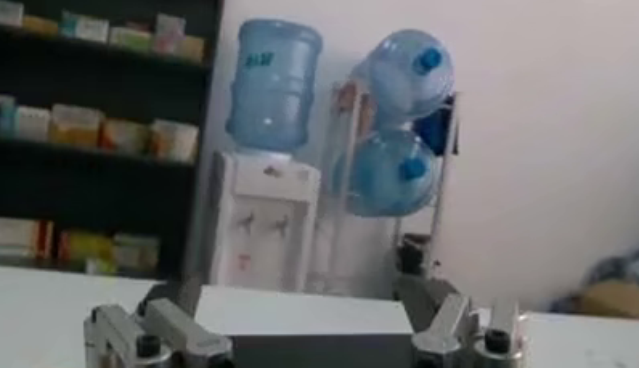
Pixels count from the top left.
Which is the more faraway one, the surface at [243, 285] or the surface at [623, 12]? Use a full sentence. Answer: Of the surface at [243, 285] and the surface at [623, 12], the more remote from the camera is the surface at [623, 12].
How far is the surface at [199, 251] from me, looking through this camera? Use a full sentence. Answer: In this image, the depth of the surface at [199, 251] is roughly 1.69m.
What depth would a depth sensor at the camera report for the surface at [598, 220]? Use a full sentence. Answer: The distance between the camera and the surface at [598, 220] comes out to 2.43m.
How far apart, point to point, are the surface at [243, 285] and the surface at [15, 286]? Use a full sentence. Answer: Between the surface at [243, 285] and the surface at [15, 286], the distance is 1.13m.
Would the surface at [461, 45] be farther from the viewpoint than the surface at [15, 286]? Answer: Yes.
